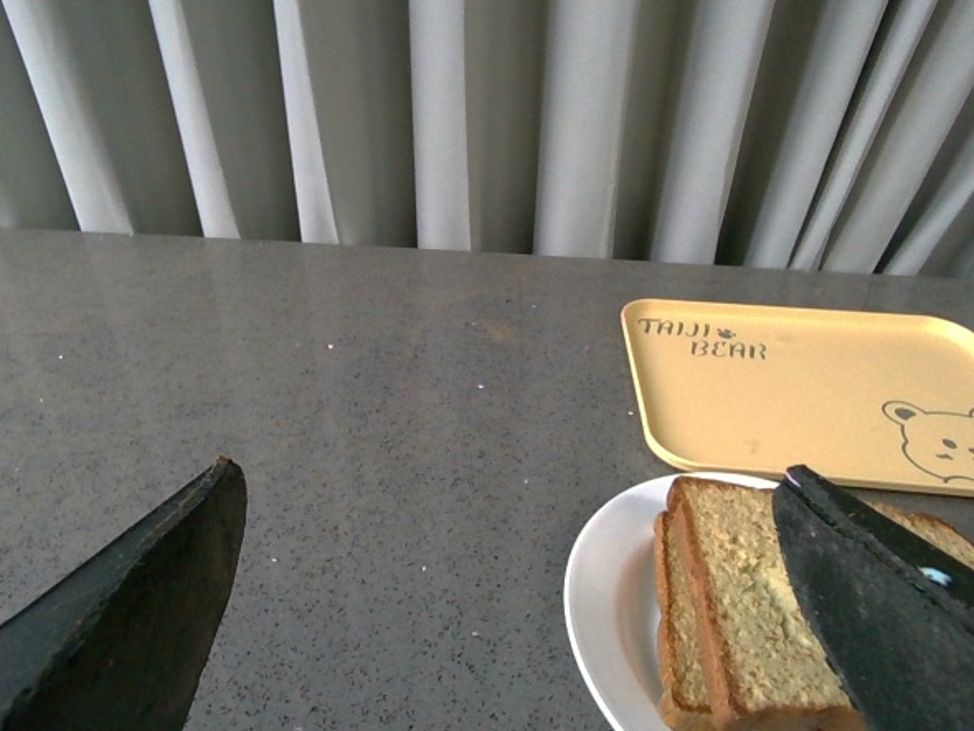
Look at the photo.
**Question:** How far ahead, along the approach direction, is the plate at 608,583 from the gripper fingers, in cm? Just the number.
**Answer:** 15.3

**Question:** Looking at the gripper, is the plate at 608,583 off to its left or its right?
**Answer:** right

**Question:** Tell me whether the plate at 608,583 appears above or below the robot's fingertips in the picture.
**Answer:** below

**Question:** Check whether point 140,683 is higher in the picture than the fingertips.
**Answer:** no

